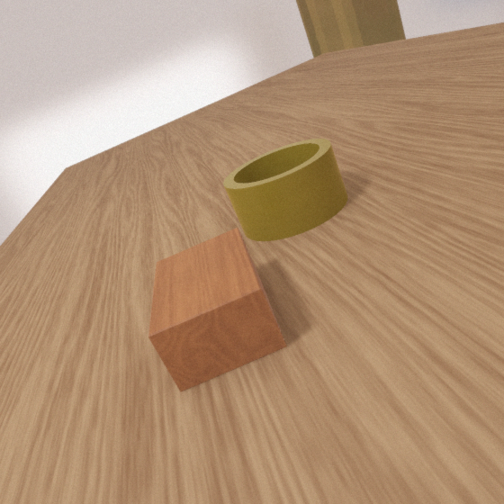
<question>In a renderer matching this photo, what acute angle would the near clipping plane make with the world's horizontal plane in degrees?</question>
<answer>~67°</answer>
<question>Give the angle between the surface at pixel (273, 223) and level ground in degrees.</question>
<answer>~90°</answer>
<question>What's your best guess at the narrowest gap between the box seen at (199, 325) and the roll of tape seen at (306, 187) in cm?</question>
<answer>~4.9cm</answer>
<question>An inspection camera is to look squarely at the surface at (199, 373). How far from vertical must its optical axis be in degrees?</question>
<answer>~90°</answer>
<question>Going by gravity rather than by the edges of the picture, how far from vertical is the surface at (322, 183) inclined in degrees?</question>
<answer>~0°</answer>
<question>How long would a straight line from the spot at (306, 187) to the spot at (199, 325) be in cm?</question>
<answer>~16.1cm</answer>
